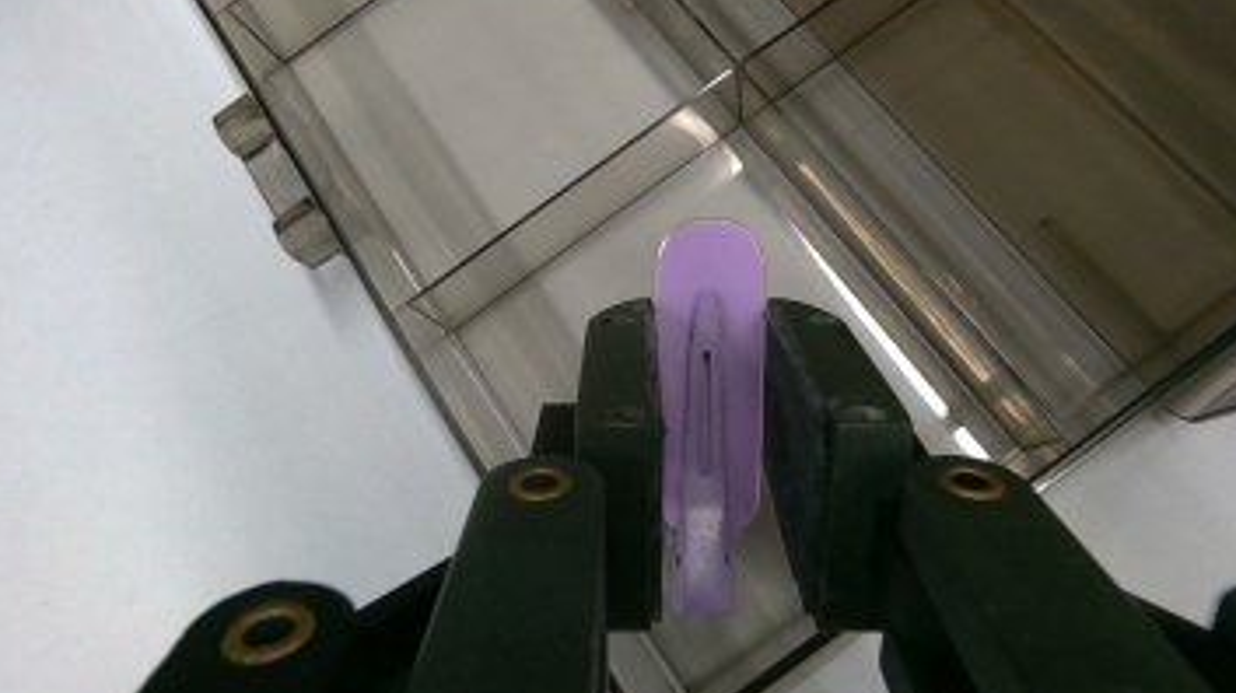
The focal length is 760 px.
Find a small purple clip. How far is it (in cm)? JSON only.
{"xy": [709, 264], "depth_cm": 9.4}
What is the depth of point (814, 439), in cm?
7.5
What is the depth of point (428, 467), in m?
0.129
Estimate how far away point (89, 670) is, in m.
0.127
